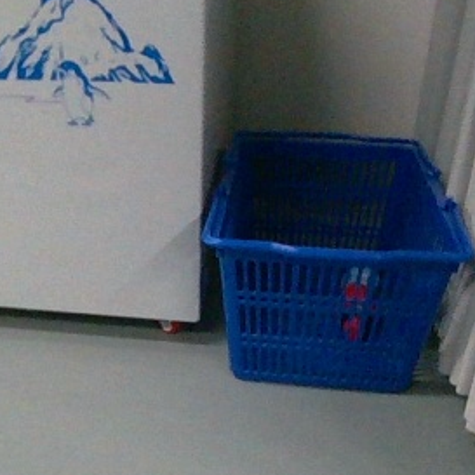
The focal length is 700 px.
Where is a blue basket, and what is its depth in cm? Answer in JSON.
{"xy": [357, 298], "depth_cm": 90.1}
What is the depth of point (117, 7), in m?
0.81
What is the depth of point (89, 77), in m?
0.85
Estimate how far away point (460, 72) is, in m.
0.96
